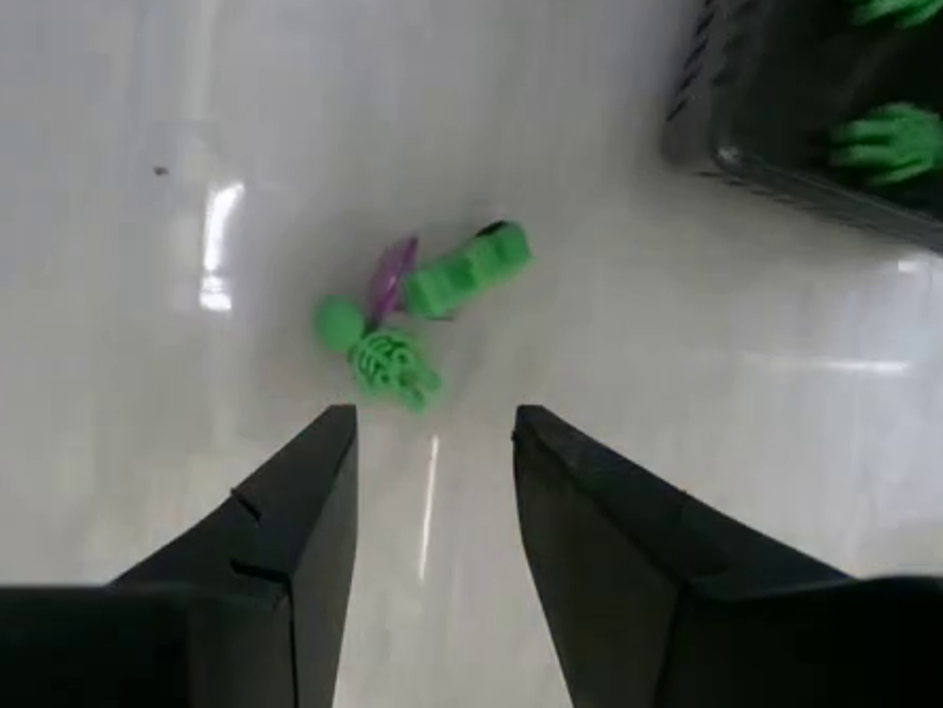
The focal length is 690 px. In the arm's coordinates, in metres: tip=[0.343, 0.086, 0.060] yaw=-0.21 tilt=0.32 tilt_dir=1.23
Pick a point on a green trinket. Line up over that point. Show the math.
Green trinket: at (422, 299)
Spot straight below the gripper: (420, 396)
Error right in the picture ≈ -0.001 m
Error up in the picture ≈ 0.023 m
Picture right, in the arm's axes = (cos(yaw), sin(yaw)) = (cos(-0.21), sin(-0.21)) = (0.978, -0.208)
Picture up, in the arm's axes = (-sin(yaw), cos(yaw)) = (0.208, 0.978)
Move = error right × picture right + error up × picture up = -0.001 × (0.978, -0.208) + 0.023 × (0.208, 0.978) = (0.004, 0.023) m
Target = tip + move = (0.343, 0.086) + (0.004, 0.023) = (0.347, 0.109) m
Length of the move = √(0.004² + 0.023²) = 0.023 m
Lined up already (within 0.02 m)? 0.023 ≥ 0.02, so no
